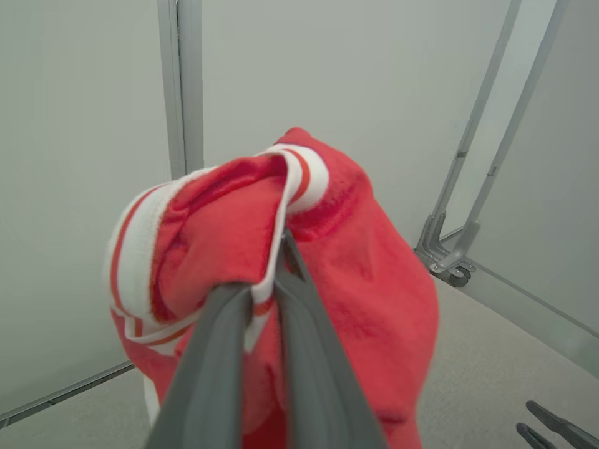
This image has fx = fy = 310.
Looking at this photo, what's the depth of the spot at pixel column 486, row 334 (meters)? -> 0.599 meters.
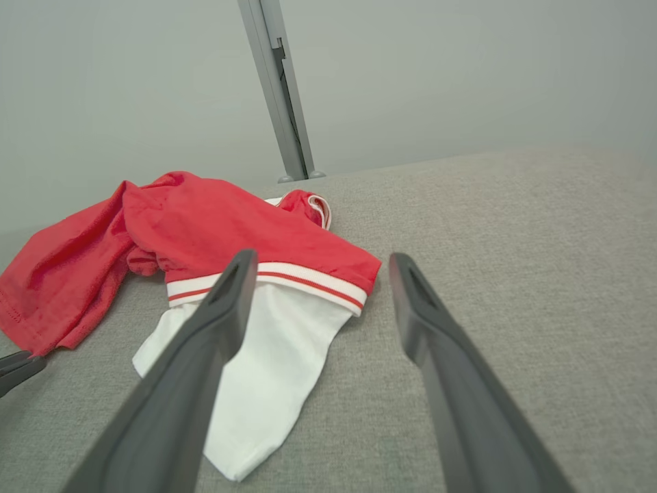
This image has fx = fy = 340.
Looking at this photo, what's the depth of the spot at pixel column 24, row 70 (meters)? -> 0.639 meters.
